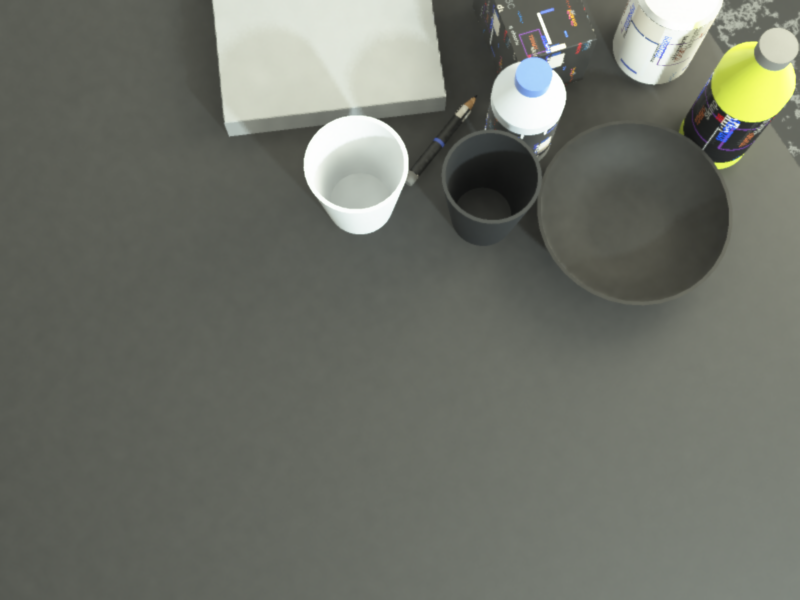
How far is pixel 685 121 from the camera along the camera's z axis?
96.3 centimetres

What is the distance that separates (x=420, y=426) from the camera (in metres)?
0.916

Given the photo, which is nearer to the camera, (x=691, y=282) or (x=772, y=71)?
(x=772, y=71)

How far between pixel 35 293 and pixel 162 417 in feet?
0.532

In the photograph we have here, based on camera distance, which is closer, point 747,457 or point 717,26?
point 747,457

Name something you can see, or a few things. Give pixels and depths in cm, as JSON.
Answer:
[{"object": "bottle", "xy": [742, 96], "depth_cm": 85.1}]

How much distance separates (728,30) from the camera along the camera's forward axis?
6.096 feet

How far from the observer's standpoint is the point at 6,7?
101.5 centimetres

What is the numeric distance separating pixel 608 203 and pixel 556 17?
171mm

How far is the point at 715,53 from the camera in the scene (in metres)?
1.004

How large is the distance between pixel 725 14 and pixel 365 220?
1.217 meters

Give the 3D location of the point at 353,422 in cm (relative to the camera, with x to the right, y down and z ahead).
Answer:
(-4.0, 10.5, 91.7)

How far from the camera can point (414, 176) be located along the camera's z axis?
96.3 cm

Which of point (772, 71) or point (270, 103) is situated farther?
point (270, 103)

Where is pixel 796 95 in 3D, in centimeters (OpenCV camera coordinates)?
(68.0, -35.1, 182.7)

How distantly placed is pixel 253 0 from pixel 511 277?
0.349 metres

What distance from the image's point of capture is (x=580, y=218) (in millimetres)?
959

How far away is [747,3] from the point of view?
6.139 ft
